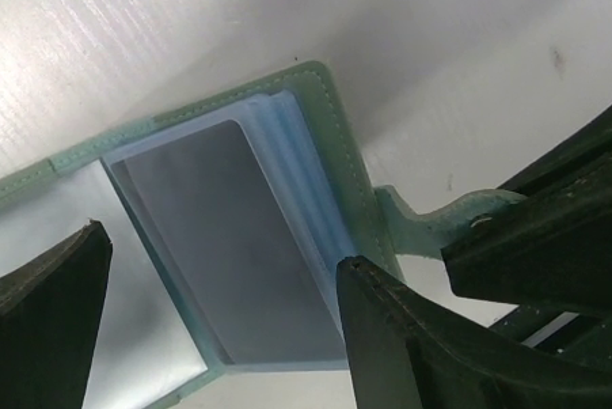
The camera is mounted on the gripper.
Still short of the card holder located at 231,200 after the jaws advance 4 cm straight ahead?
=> No
